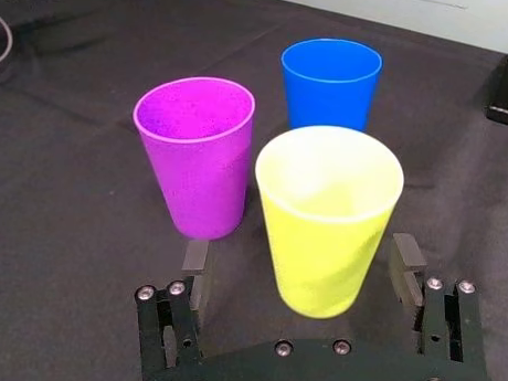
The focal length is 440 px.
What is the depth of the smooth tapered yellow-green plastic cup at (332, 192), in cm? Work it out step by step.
True size ≈ 9.0 cm
Edge pixels: (320, 126), (354, 301)
Apparent size = √((354 − 320)² + (301 − 126)²) = 178 px
Depth = focal length × true size / apparent size = 440 × 9.0 / 178 = 22.2 cm
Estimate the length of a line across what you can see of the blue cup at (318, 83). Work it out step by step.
True size ≈ 5.6 cm
Edge pixels: (284, 82), (376, 85)
Apparent size = √((376 − 284)² + (85 − 82)²) = 92 px
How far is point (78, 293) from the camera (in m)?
0.232
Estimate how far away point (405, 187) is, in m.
0.301
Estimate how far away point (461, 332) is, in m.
0.141
